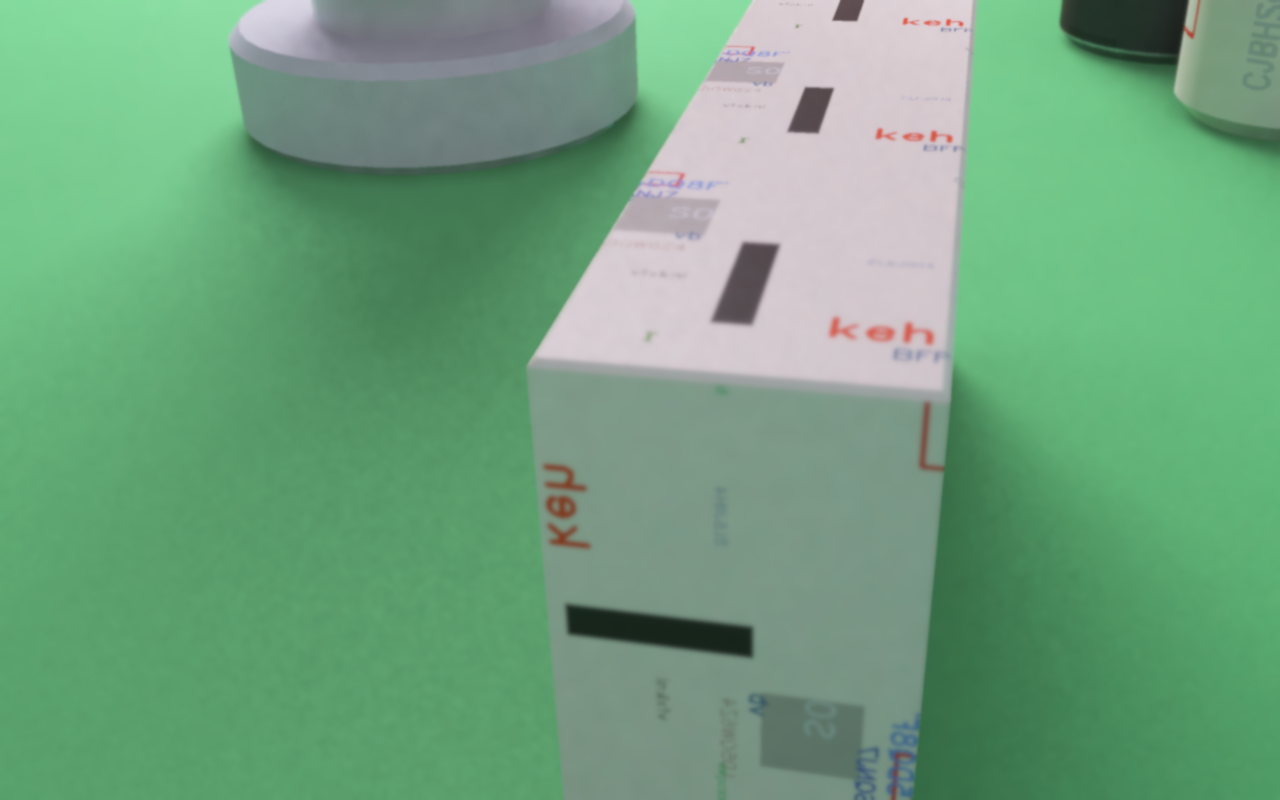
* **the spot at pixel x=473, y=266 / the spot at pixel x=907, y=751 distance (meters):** 0.237
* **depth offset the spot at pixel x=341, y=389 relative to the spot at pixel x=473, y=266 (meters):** -0.055
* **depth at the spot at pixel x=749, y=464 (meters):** 0.130
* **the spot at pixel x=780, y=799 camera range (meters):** 0.151
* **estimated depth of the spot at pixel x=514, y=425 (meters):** 0.287
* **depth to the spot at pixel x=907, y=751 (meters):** 0.144
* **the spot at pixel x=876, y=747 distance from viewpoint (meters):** 0.144
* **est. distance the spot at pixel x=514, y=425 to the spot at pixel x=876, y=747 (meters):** 0.155
